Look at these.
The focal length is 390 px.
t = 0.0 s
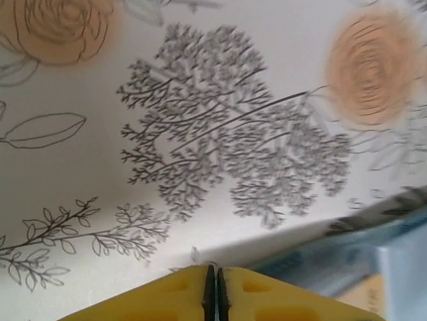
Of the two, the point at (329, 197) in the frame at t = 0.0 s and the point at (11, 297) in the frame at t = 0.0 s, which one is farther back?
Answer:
The point at (329, 197) in the frame at t = 0.0 s.
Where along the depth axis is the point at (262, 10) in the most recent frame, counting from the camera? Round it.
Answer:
12 cm.
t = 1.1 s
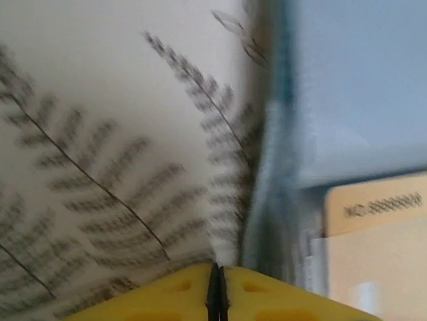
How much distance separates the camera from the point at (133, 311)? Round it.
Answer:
7 cm.
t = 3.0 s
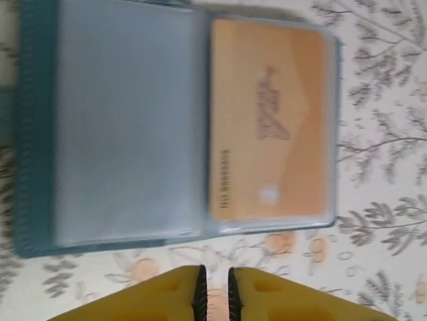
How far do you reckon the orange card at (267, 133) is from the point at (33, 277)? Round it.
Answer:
11 cm.
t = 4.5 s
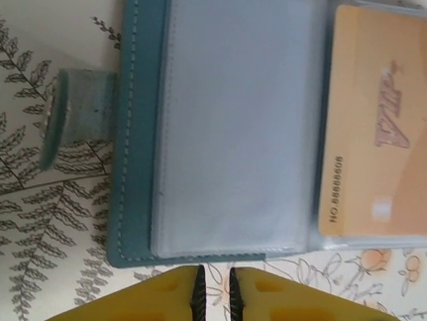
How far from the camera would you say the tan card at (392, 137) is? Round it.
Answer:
15 cm.
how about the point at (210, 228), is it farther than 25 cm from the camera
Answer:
Nope.
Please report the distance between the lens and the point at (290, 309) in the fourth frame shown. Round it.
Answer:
7 cm.
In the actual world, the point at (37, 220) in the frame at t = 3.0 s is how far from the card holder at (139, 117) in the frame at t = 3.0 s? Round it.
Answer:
5 cm.
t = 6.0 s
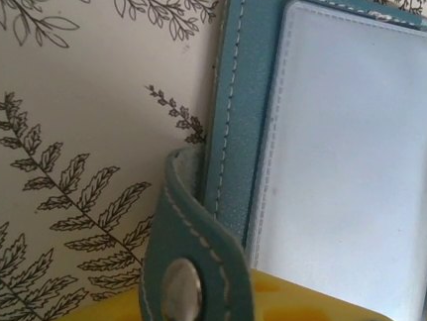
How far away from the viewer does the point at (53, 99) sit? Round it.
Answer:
8 cm.
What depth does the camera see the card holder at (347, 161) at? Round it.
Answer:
10 cm.
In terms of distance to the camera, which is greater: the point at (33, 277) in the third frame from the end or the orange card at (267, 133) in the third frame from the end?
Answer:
The orange card at (267, 133) in the third frame from the end.
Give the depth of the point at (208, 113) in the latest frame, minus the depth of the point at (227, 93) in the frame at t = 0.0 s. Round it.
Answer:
-3 cm.
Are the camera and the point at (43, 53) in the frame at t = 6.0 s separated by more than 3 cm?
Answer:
Yep.
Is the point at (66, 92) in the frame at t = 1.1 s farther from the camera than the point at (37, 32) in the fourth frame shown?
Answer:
Nope.
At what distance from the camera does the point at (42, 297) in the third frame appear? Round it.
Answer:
15 cm.
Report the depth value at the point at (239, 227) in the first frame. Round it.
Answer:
13 cm.
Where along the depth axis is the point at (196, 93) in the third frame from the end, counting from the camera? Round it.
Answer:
16 cm.
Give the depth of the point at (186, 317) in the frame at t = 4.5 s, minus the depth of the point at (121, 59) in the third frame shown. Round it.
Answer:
-8 cm.
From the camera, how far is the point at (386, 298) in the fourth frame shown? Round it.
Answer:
19 cm.
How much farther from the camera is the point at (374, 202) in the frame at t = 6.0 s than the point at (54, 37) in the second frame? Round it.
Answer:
3 cm.
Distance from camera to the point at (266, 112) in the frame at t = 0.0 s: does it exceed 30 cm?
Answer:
Nope.
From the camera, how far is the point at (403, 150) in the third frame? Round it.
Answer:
25 cm.
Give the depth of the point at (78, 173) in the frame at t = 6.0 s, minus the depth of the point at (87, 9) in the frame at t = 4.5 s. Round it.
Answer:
-4 cm.
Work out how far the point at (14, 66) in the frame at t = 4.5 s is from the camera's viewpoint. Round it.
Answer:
11 cm.
